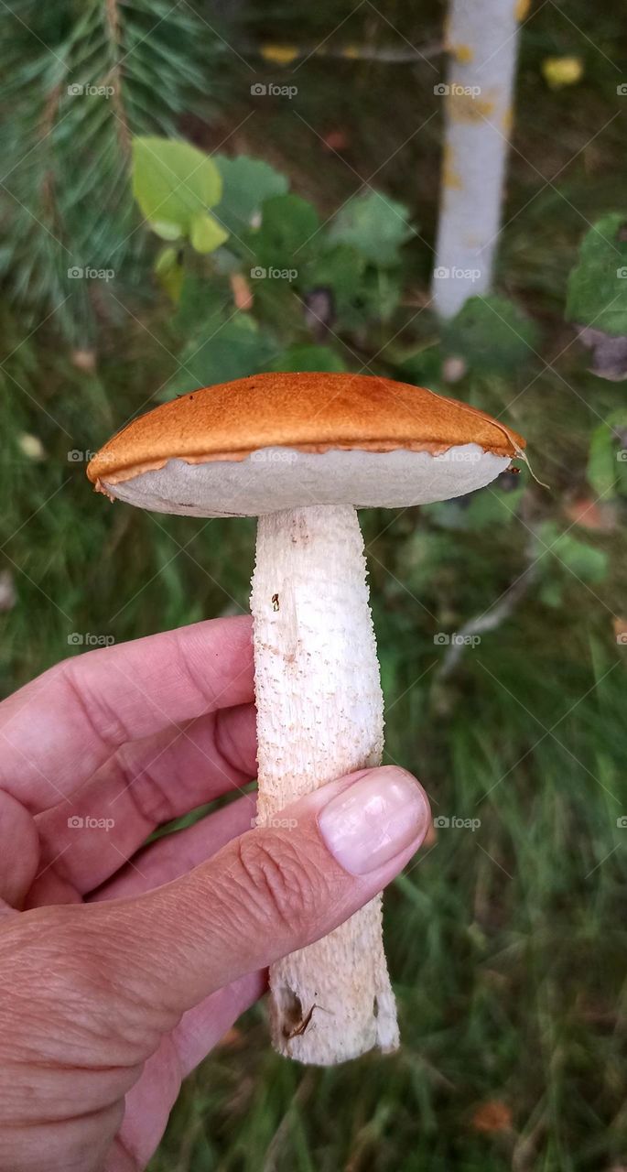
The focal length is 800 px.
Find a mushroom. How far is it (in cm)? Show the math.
Location: (312, 607)
Endpoints: (297, 377), (335, 1062)
Size in the image = sqrt((335 - 297)**2 + (1062 - 377)**2) = 686 px
Physical size ~ 12.8 cm
Depth = focal length * physical size / size in the image = 800 * 12.8 / 686 = 14.9 cm
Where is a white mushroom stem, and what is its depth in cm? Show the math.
Location: (317, 754)
Endpoints: (308, 510), (335, 1058)
Size in the image = sqrt((335 - 308)**2 + (1058 - 510)**2) = 549 px
Physical size ~ 10.5 cm
Depth = focal length * physical size / size in the image = 800 * 10.5 / 549 = 15.3 cm
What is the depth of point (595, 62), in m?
0.199
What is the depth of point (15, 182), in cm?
20.6
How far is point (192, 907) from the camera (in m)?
0.125
